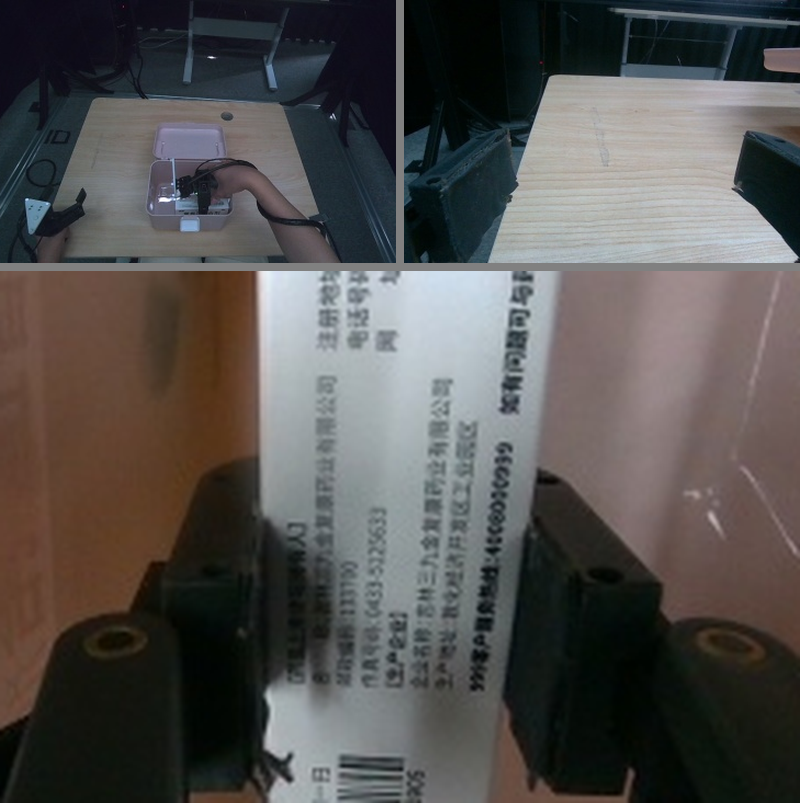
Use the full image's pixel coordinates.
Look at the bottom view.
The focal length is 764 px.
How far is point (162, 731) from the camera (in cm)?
6.1
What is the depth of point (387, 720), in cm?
9.6
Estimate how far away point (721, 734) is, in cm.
6.0
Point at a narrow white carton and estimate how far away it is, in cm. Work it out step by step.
Location: (401, 332)
Opposite edges: (261, 488), (531, 488)
Size in the image = 531 − 261 = 270 px
True size ≈ 3.0 cm
Distance from the camera = focal length × true size ÷ size in the image = 764 × 3.0 ÷ 270 = 8.5 cm
